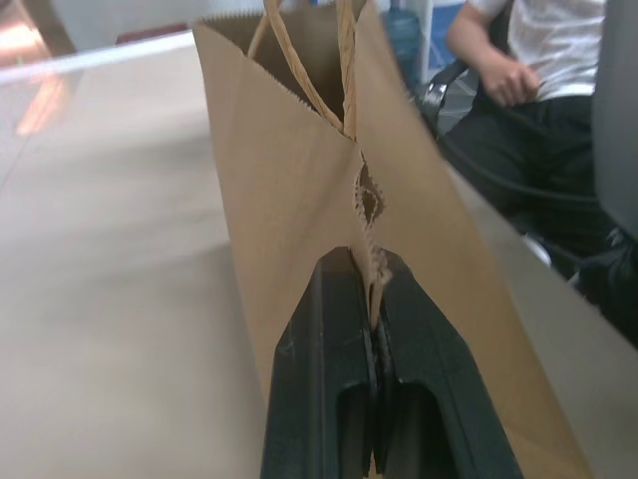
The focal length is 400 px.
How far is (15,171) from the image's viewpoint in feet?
1.25

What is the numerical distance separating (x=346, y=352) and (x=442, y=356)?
0.049 feet

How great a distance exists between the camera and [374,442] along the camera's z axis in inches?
2.50

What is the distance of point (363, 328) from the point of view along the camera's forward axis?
6.5 centimetres

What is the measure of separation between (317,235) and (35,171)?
39.3cm

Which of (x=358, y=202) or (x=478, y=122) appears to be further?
(x=478, y=122)

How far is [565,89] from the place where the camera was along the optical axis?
0.84 meters

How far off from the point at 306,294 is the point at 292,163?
0.04 meters

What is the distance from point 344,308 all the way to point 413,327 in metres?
0.01

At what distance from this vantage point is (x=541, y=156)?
2.701 feet

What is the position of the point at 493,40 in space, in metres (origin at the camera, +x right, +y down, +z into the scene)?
(0.406, -0.463, 0.911)

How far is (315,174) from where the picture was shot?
9.6 centimetres

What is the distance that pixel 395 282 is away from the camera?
0.240ft

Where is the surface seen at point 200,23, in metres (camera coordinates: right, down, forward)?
(-0.049, -0.088, 0.160)

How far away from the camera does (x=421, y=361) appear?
0.198 ft

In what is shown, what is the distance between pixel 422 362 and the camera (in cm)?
6.0

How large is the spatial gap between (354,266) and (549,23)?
3.348 feet

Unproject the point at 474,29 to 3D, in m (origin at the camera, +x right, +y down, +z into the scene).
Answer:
(0.353, -0.480, 0.895)
